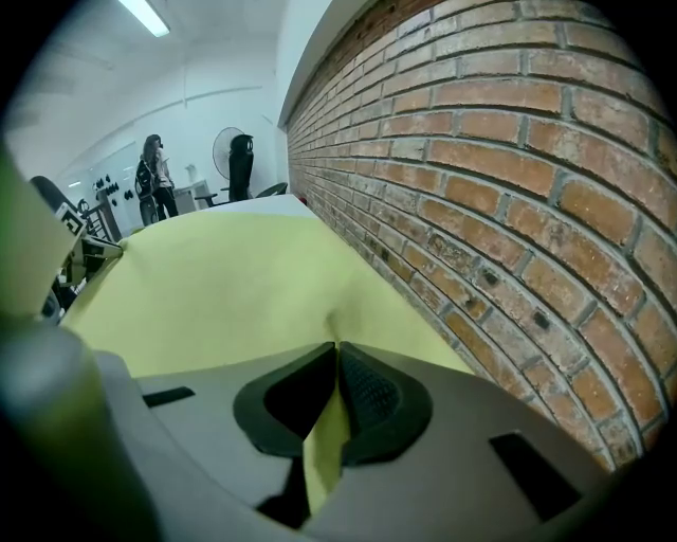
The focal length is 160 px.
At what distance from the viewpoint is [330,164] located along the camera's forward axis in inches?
29.54

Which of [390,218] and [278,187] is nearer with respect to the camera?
[390,218]

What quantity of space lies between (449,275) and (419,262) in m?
0.086

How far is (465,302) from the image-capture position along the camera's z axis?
0.877ft

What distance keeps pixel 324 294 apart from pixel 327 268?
4.5 cm

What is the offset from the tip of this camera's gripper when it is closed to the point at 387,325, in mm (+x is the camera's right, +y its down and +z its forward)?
(53, 2, 35)

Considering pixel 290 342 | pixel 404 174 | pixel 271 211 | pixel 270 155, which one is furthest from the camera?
pixel 270 155

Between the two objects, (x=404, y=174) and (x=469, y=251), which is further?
(x=404, y=174)

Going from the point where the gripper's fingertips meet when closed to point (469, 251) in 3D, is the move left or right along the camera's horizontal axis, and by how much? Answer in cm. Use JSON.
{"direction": "right", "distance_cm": 24.7}

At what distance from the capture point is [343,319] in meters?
0.146

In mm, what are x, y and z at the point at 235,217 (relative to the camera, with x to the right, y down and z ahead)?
(-258, -122, 350)

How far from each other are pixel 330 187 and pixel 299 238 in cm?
67.7

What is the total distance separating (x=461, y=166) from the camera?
0.716 feet

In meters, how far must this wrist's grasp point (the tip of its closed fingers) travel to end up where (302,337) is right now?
0.038

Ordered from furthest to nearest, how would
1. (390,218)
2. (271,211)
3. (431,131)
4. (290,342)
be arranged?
(390,218), (271,211), (431,131), (290,342)

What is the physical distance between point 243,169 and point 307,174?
723mm

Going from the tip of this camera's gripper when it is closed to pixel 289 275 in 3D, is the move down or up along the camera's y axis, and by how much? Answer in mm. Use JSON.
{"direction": "up", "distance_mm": 42}

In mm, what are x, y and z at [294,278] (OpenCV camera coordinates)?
(-52, 15, 184)

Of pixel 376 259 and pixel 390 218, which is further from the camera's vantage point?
pixel 376 259

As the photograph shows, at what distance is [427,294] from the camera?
0.363 meters

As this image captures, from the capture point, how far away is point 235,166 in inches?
47.90

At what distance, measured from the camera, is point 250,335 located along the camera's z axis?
13.1 cm

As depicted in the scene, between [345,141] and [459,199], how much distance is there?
0.546 meters

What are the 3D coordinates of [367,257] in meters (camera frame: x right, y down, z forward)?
(0.110, -0.033, 0.609)

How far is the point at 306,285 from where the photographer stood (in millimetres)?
175

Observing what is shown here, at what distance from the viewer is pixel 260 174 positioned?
232.0 centimetres
